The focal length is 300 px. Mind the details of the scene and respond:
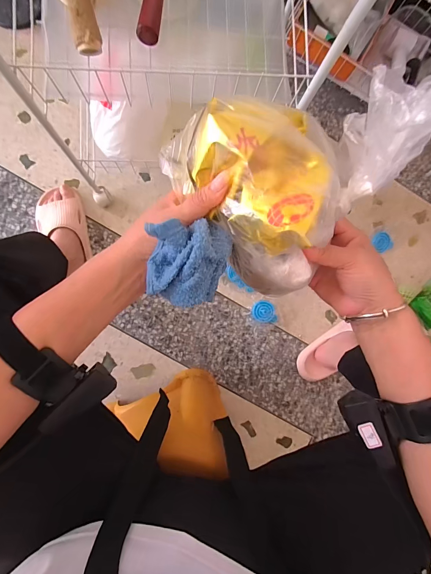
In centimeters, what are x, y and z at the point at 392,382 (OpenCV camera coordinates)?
(17.4, 9.4, 29.3)

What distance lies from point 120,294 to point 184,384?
1.503 ft

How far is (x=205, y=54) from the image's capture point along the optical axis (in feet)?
1.441

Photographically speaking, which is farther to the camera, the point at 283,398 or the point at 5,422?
the point at 283,398

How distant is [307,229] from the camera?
9.44 inches

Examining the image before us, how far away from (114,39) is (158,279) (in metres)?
0.388

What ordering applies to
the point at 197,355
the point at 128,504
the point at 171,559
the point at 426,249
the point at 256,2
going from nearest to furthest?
1. the point at 171,559
2. the point at 128,504
3. the point at 256,2
4. the point at 197,355
5. the point at 426,249

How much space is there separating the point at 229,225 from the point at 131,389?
56.5cm

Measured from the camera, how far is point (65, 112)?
0.702 meters

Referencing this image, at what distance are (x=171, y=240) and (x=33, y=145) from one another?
0.661 m

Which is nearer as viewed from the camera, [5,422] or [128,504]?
[5,422]

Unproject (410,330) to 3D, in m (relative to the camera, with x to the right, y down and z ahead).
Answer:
(0.184, 0.041, 0.281)

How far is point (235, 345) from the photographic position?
73.7 cm

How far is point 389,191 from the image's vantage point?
0.798 metres

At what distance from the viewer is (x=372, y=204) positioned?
796mm

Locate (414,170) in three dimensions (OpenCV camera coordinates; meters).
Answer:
(0.537, -0.314, 0.803)

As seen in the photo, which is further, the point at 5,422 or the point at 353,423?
the point at 353,423

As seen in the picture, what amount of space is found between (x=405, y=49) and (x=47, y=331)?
86.8 cm

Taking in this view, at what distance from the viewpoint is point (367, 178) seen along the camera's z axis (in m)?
0.264

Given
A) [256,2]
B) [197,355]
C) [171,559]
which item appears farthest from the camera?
[197,355]

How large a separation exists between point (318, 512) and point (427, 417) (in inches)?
7.97

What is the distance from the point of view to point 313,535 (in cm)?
35.9

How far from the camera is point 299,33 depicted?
62.5 cm
